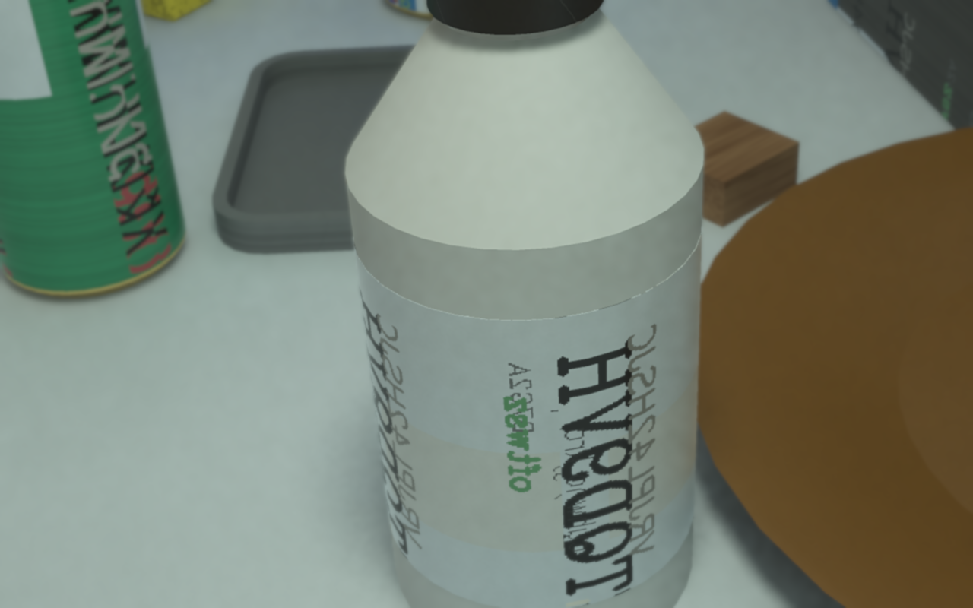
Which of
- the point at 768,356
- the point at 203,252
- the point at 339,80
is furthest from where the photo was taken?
the point at 339,80

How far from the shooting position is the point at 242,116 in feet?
1.549

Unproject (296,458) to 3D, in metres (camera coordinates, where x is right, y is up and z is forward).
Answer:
(-0.045, -0.036, 0.349)

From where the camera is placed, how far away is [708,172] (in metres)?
0.418

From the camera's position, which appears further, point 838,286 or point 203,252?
point 203,252

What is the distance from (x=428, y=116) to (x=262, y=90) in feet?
0.870

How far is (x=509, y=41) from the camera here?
0.779 feet

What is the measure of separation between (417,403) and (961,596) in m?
0.112

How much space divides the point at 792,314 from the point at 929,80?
0.481 ft

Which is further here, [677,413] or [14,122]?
[14,122]

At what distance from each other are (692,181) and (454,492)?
2.84 inches

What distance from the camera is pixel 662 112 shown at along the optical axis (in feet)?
0.825

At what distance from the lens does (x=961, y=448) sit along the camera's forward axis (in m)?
0.332

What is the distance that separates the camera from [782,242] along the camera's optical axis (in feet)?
1.263

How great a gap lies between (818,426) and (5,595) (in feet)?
0.593

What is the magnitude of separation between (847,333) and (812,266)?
25 millimetres

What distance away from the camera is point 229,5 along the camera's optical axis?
0.576 metres

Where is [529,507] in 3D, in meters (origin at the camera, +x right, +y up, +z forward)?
(0.008, -0.037, 0.269)

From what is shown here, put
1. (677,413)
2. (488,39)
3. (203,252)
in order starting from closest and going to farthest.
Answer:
(488,39) < (677,413) < (203,252)

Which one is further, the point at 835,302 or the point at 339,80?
the point at 339,80

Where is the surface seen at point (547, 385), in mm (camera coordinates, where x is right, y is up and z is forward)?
(10, -14, 253)

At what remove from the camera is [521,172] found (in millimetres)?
237

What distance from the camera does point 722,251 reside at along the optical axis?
0.379 m
